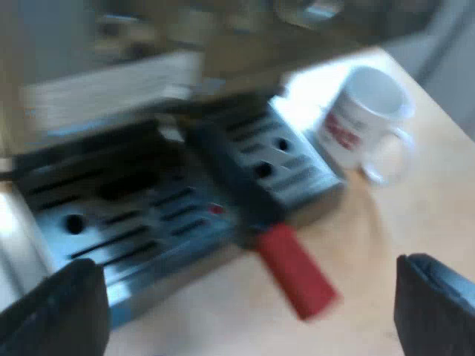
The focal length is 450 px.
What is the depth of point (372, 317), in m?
0.448
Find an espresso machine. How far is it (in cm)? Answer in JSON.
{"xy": [137, 115], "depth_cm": 20.0}
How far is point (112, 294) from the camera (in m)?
0.330
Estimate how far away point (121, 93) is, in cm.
18.4
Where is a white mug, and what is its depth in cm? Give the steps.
Location: (353, 133)
Edge pixels: (352, 167), (399, 85)
Span in the image = √((399 − 352)² + (167 − 85)²) = 95 px
Physical span ≈ 10.8 cm
Distance = focal length × physical span ÷ span in the image = 450 × 10.8 ÷ 95 = 51.2 cm
